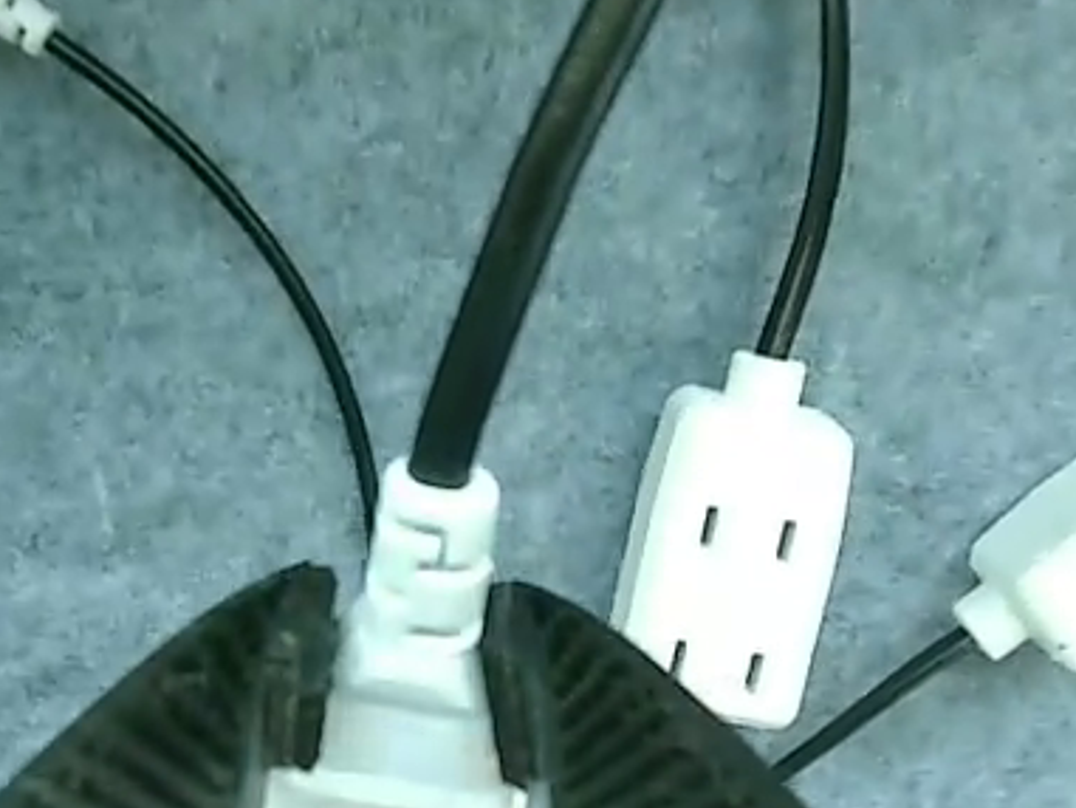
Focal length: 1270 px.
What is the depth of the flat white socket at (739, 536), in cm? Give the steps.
Physical span ≈ 3.2 cm
Endpoints: (635, 513), (836, 559)
Span in the image = √((836 - 635)² + (559 - 513)²) = 206 px
Distance = focal length × physical span / span in the image = 1270 × 3.2 / 206 = 19.7 cm
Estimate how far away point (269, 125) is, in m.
0.215
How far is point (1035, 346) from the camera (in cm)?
20.9
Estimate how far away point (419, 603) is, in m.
0.119
